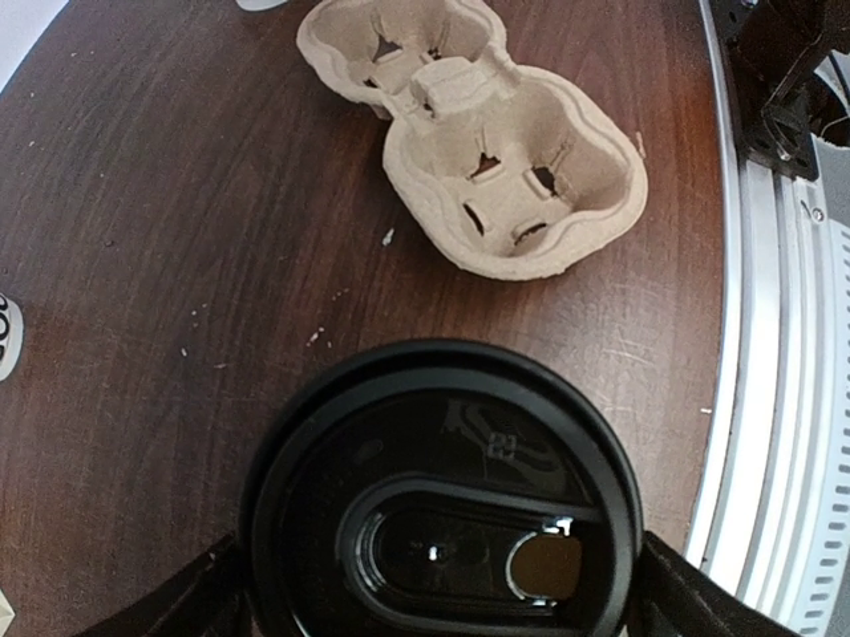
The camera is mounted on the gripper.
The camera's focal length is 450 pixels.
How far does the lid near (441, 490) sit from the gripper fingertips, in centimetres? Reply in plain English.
The straight-line distance between the gripper tips and the lid near (441, 490) is 2.6 cm.
